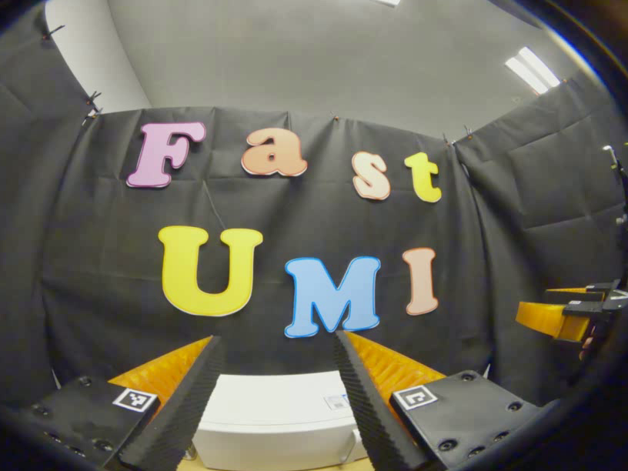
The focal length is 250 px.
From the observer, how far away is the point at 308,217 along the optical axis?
89.1 cm

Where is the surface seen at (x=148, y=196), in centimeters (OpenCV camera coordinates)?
(-58.4, -15.6, 72.5)

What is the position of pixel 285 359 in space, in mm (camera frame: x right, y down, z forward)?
(-82, 478, 733)

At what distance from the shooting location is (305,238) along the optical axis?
34.02 inches

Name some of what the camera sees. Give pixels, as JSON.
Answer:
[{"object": "microwave oven", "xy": [277, 422]}]

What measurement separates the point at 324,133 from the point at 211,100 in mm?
1850

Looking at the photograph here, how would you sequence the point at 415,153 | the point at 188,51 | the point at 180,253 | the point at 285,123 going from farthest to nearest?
the point at 188,51
the point at 415,153
the point at 285,123
the point at 180,253

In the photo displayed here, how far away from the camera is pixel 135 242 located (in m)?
0.66

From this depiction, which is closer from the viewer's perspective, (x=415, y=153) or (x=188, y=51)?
(x=415, y=153)

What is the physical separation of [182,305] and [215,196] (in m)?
0.44

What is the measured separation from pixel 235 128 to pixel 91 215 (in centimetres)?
71.3

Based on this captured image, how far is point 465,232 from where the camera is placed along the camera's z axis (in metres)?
1.06

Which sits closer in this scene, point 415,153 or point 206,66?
point 415,153

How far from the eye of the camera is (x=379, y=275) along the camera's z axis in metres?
0.91

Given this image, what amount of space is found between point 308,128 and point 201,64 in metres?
1.68

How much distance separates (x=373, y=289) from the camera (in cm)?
88.4

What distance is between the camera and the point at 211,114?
0.93 meters

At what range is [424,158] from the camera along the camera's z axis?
46.12 inches
